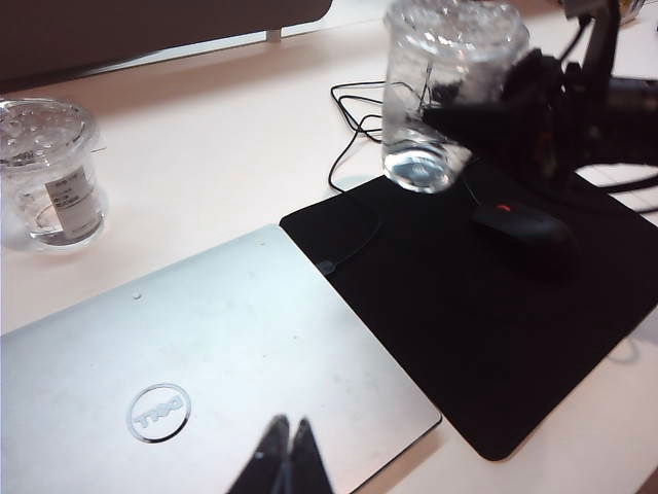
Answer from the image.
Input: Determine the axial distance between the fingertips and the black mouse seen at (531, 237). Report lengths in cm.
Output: 34.2 centimetres forward.
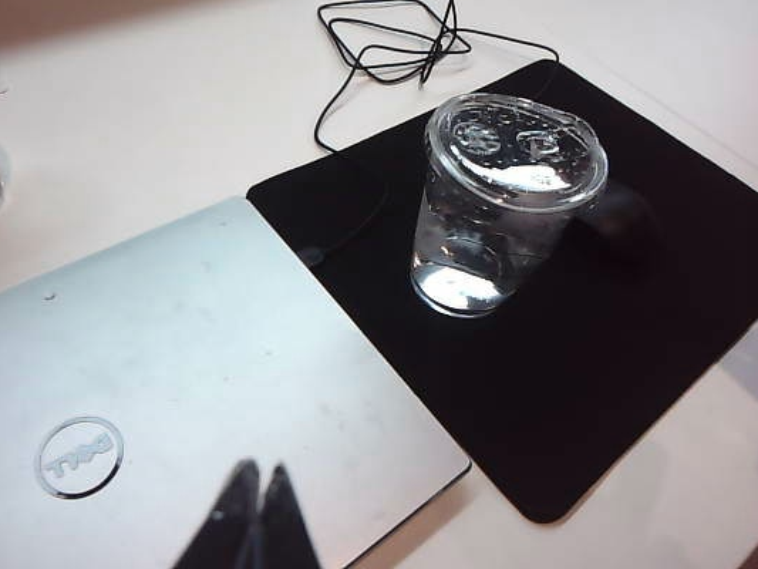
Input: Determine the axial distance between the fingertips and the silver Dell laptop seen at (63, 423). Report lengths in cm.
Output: 17.2 centimetres forward.
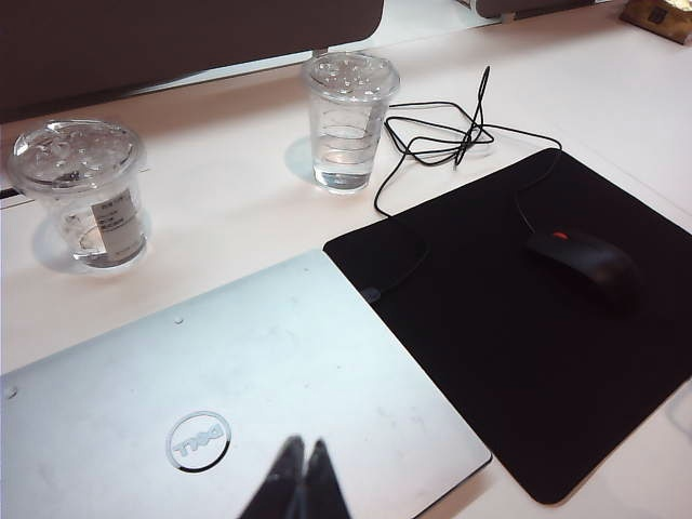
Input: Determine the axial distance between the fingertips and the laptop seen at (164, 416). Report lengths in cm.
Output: 17.5 centimetres forward.
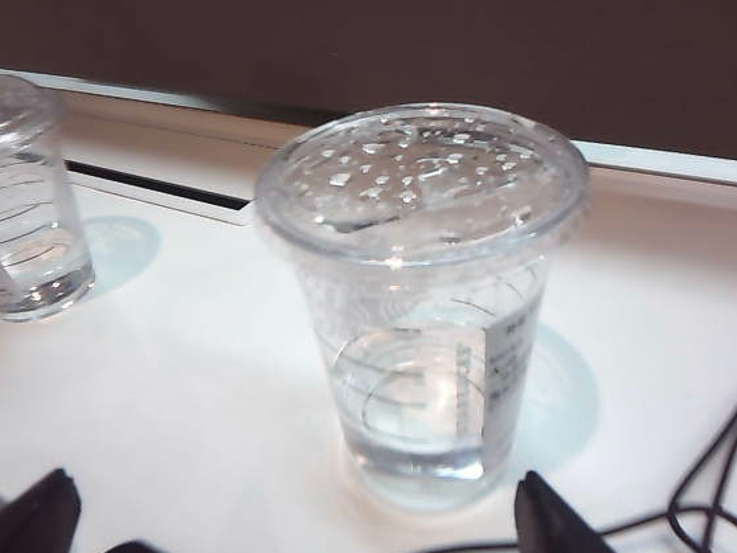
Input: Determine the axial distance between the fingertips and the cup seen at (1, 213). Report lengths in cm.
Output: 20.0 centimetres forward.
